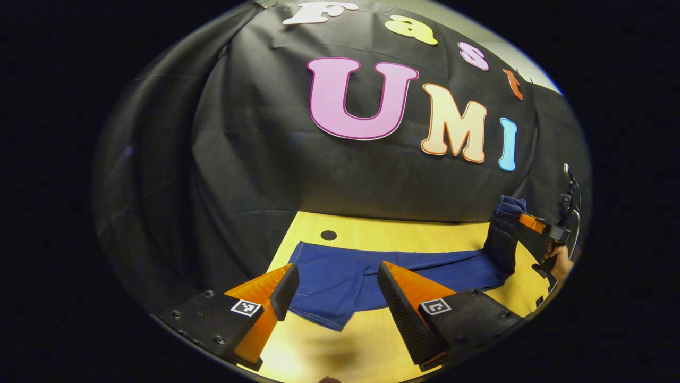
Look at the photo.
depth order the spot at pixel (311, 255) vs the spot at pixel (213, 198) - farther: The spot at pixel (213, 198).
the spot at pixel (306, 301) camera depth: 28.6 cm.
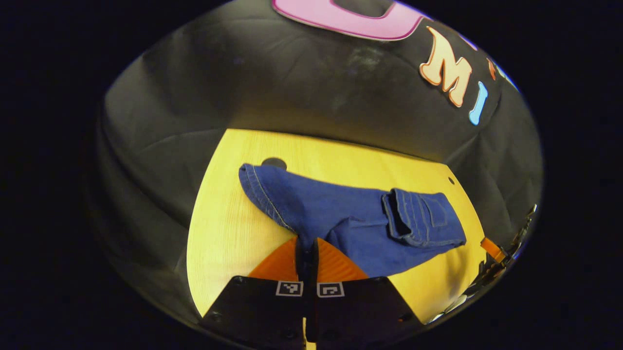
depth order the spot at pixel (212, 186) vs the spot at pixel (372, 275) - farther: The spot at pixel (212, 186).
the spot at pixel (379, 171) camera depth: 40.3 cm.
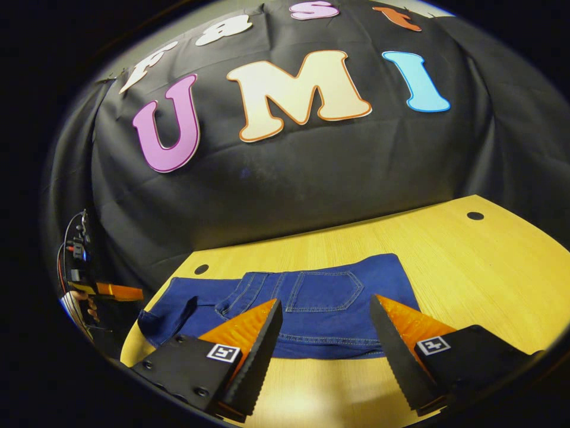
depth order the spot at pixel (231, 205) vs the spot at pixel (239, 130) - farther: The spot at pixel (231, 205).
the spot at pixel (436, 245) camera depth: 32.1 cm.
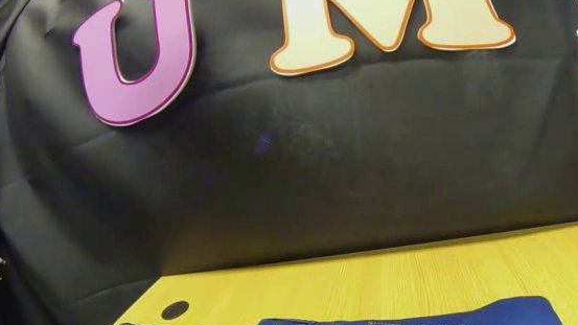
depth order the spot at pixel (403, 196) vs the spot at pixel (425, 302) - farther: The spot at pixel (403, 196).
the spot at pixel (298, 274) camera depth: 51.9 cm.
